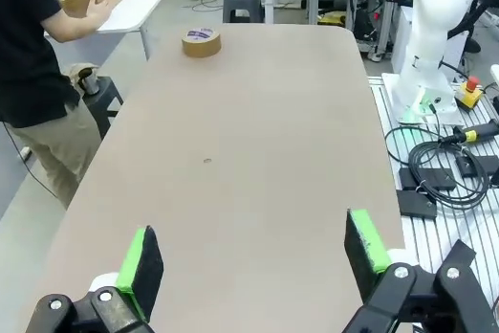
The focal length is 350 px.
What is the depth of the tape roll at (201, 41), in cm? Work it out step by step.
Real size: about 10.3 cm
Opposite edges: (183, 43), (220, 43)
Size in the image = 220 - 183 = 37 px
Distance = focal length * real size / size in the image = 350 * 10.3 / 37 = 97.4 cm
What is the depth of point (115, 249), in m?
0.534
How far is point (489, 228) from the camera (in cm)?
60.8
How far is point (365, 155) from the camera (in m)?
0.638
